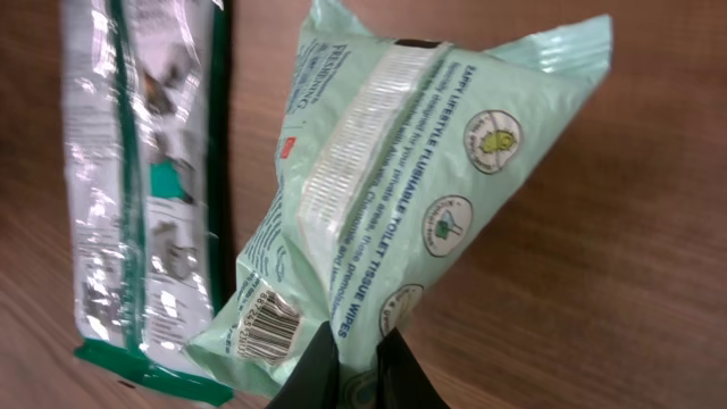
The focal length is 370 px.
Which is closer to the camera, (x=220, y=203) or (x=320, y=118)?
(x=320, y=118)

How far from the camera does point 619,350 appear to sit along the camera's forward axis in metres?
0.131

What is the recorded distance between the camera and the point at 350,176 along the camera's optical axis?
0.082 meters

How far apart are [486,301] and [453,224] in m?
0.087

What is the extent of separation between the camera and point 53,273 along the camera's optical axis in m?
0.300

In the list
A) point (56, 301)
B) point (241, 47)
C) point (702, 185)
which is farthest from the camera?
point (56, 301)

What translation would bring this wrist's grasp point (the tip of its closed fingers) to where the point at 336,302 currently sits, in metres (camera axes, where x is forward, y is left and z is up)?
(-0.018, 0.005, 0.014)

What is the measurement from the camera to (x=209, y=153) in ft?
0.638

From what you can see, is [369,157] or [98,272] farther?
[98,272]

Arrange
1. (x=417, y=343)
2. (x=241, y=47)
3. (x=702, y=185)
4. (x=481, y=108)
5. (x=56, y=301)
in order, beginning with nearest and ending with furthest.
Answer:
(x=481, y=108)
(x=702, y=185)
(x=417, y=343)
(x=241, y=47)
(x=56, y=301)

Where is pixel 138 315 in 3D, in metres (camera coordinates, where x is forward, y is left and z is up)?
(0.233, 0.142, -0.071)

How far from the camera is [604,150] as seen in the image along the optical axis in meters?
0.127

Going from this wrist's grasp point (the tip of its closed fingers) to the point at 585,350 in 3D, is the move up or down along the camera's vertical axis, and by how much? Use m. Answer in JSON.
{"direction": "down", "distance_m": 0.020}

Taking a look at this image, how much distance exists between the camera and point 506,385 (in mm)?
150

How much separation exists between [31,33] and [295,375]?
1.164 feet

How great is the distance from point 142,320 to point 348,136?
21.9cm

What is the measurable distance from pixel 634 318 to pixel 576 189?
4.9 cm

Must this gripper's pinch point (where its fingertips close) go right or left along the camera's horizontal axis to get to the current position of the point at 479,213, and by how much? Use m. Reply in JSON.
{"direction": "right", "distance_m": 0.026}

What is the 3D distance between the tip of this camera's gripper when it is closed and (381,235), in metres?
0.034

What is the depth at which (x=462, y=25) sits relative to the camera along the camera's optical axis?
0.143 meters

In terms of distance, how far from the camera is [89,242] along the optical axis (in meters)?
0.243

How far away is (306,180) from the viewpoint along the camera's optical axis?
0.088 metres

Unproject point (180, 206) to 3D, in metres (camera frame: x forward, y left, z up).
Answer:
(0.203, 0.099, -0.001)

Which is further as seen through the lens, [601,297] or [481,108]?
[601,297]

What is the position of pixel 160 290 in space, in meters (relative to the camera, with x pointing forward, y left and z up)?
(0.223, 0.121, -0.053)

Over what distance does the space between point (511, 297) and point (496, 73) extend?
0.322 feet

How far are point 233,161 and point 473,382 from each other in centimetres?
16.0
